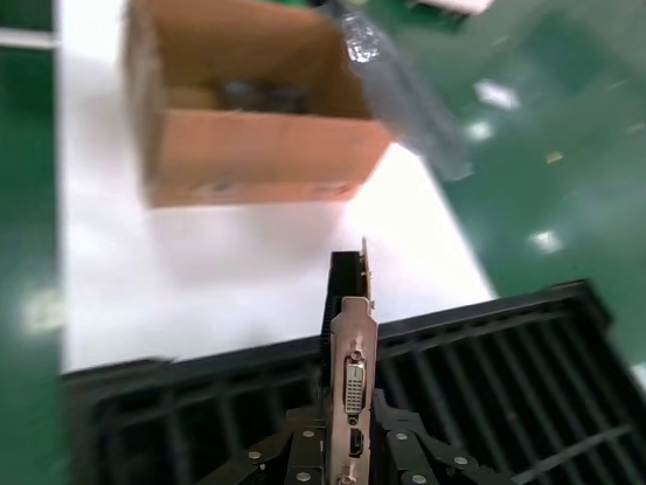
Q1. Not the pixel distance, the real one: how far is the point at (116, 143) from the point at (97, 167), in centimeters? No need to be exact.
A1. 5 cm

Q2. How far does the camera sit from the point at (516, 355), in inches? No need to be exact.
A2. 20 in

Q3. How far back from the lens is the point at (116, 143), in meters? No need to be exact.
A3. 0.62 m

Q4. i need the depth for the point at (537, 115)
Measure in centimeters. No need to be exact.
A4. 288 cm

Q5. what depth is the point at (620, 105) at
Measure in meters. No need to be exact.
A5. 3.50 m

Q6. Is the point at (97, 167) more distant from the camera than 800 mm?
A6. no

